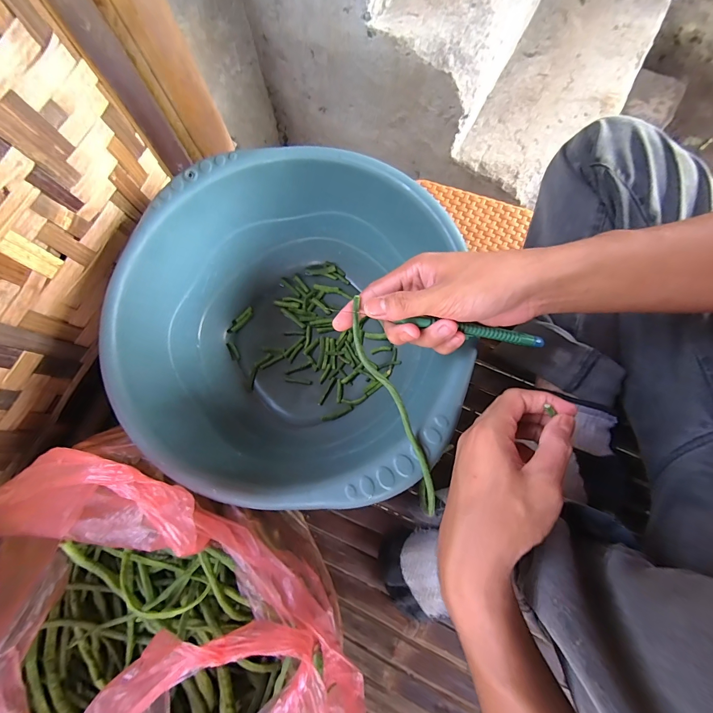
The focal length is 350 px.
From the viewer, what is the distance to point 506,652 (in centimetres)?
18.0

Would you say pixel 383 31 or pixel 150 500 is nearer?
pixel 150 500

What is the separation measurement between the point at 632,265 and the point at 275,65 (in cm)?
99.2

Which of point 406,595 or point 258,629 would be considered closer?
point 258,629

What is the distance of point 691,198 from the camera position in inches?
13.94

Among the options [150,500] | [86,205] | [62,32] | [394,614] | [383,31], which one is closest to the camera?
[150,500]

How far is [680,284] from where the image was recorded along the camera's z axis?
0.787 ft

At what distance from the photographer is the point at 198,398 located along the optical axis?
0.40 meters

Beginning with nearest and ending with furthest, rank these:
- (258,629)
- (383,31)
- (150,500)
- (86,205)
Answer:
(150,500) → (258,629) → (86,205) → (383,31)

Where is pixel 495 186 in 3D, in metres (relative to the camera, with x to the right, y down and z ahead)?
(0.345, -0.421, 0.858)

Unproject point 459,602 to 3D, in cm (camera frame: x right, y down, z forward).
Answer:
(5.7, 13.8, 19.4)

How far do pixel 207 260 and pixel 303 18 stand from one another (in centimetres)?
66.0

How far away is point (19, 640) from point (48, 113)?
424 mm

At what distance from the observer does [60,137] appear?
31.5cm

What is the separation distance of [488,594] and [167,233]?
1.373 ft

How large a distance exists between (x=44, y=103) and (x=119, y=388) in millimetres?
252

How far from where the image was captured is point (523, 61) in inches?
36.02

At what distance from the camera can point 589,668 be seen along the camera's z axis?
143mm

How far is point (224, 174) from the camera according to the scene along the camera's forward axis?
36.4cm

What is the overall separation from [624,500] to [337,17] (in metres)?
0.96

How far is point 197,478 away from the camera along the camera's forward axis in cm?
29.2

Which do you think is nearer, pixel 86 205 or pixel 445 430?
pixel 445 430

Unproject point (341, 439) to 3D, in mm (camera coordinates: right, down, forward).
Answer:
(-18, 94, 395)
